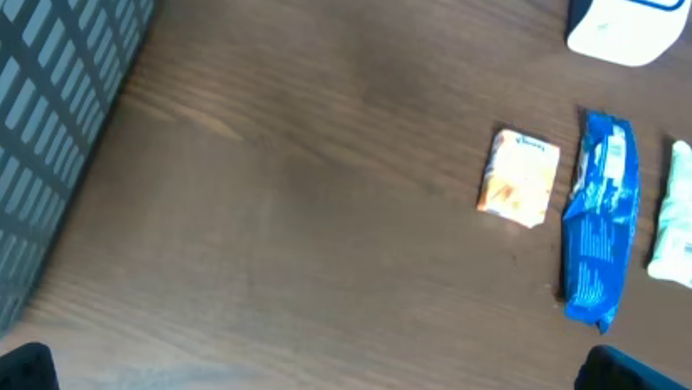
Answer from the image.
Q1. The blue packet, length end to end, in cm? Answer in a sentence.
A1. The true length of the blue packet, not its pixel size, is 18.4 centimeters.

